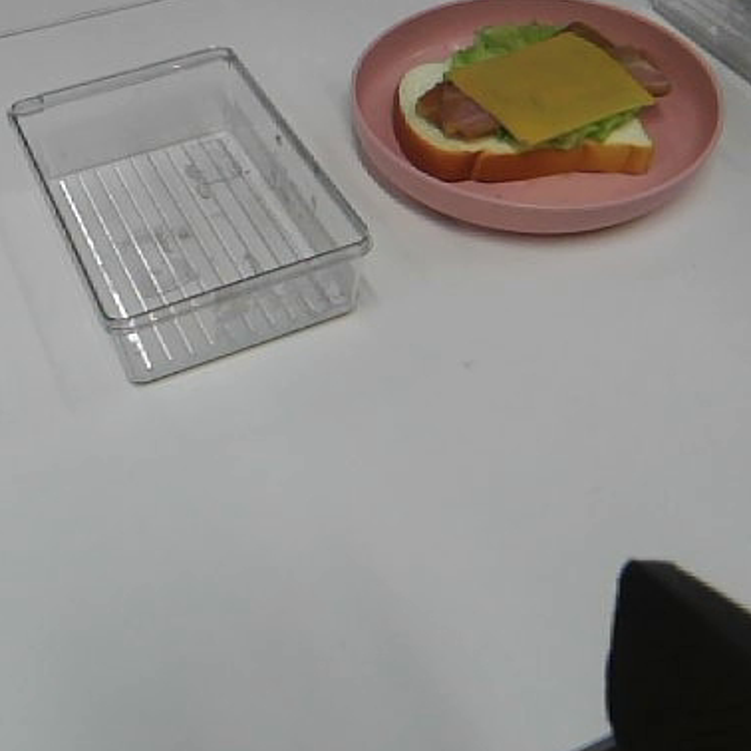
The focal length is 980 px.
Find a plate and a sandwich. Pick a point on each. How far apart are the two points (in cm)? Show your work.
Plate: at (581, 199), depth: about 54.1 cm
Sandwich: at (535, 100), depth: about 55.1 cm
Gap in the image plane: about 6.2 cm
Depth gap = 55.1 - 54.1 = 1.0 cm
Total distance = sqrt(gap in the image plane^2 + depth gap^2) = sqrt(6.2^2 + 1.0^2) = 6.3 cm
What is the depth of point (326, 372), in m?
0.471
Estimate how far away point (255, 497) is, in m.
0.424
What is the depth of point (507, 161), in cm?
54.3
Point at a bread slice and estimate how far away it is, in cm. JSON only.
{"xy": [451, 159], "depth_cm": 54.6}
